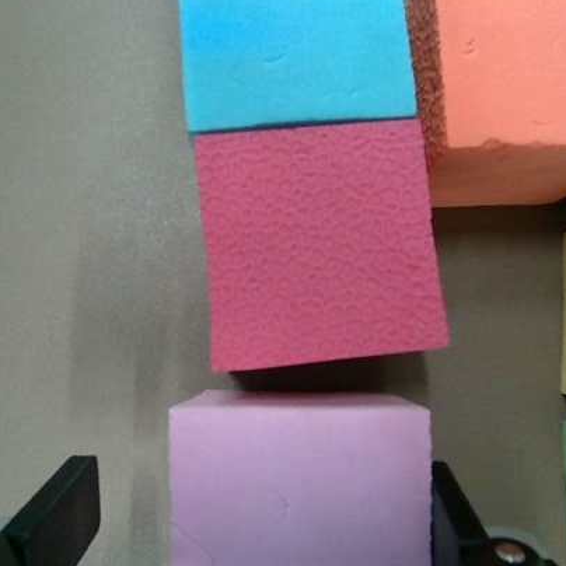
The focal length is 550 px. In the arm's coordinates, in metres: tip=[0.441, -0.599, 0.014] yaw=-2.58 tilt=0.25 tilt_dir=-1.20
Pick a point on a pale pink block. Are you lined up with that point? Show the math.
Pale pink block: pixel (299, 503)
Spot straight below the gripper: (260, 488)
Offset right in the picture ~ 0.009 m
Offset up in the picture ~ 0.004 m
Picture right, in the arm's axes = (cos(yaw), sin(yaw)) = (cos(-2.58), sin(-2.58)) = (-0.846, -0.533)
Picture up, in the arm's axes = (-sin(yaw), cos(yaw)) = (0.533, -0.846)
Move = offset right * picture right + offset up * picture up = 0.009 * (-0.846, -0.533) + 0.004 * (0.533, -0.846) = (-0.005, -0.008) m
Target = tip + move = (0.441, -0.599) + (-0.005, -0.008) = (0.436, -0.607) m
Distance to move = sqrt((-0.005)**2 + (-0.008)**2) = 0.009 m
Lined up (within 0.02 m)? 0.009 < 0.02, so yes
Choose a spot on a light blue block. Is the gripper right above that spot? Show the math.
Light blue block: pixel (290, 34)
Spot straight below the gripper: (260, 488)
Offset right in the picture ~ 0.010 m
Offset up in the picture ~ 0.123 m
Picture right, in the arm's axes = (cos(yaw), sin(yaw)) = (cos(-2.58), sin(-2.58)) = (-0.846, -0.533)
Picture up, in the arm's axes = (-sin(yaw), cos(yaw)) = (0.533, -0.846)
Move = offset right * picture right + offset up * picture up = 0.010 * (-0.846, -0.533) + 0.123 * (0.533, -0.846) = (0.057, -0.109) m
Target = tip + move = (0.441, -0.599) + (0.057, -0.109) = (0.498, -0.708) m
Distance to move = sqrt(0.057**2 + (-0.109)**2) = 0.123 m
Lined up (within 0.02 m)? 0.123 >= 0.02, so no
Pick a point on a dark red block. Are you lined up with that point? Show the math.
Dark red block: pixel (318, 241)
Spot straight below the gripper: (260, 488)
Offset right in the picture ~ 0.016 m
Offset up in the picture ~ 0.067 m
Picture right, in the arm's axes = (cos(yaw), sin(yaw)) = (cos(-2.58), sin(-2.58)) = (-0.846, -0.533)
Picture up, in the arm's axes = (-sin(yaw), cos(yaw)) = (0.533, -0.846)
Move = offset right * picture right + offset up * picture up = 0.016 * (-0.846, -0.533) + 0.067 * (0.533, -0.846) = (0.022, -0.065) m
Target = tip + move = (0.441, -0.599) + (0.022, -0.065) = (0.463, -0.664) m
Distance to move = sqrt(0.022**2 + (-0.065)**2) = 0.069 m
Lined up (within 0.02 m)? 0.069 >= 0.02, so no
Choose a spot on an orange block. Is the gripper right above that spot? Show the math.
Orange block: pixel (537, 69)
Spot straight below the gripper: (260, 488)
Offset right in the picture ~ 0.076 m
Offset up in the picture ~ 0.114 m
Picture right, in the arm's axes = (cos(yaw), sin(yaw)) = (cos(-2.58), sin(-2.58)) = (-0.846, -0.533)
Picture up, in the arm's axes = (-sin(yaw), cos(yaw)) = (0.533, -0.846)
Move = offset right * picture right + offset up * picture up = 0.076 * (-0.846, -0.533) + 0.114 * (0.533, -0.846) = (-0.004, -0.137) m
Target = tip + move = (0.441, -0.599) + (-0.004, -0.137) = (0.437, -0.736) m
Distance to move = sqrt((-0.004)**2 + (-0.137)**2) = 0.137 m
Lined up (within 0.02 m)? 0.137 >= 0.02, so no
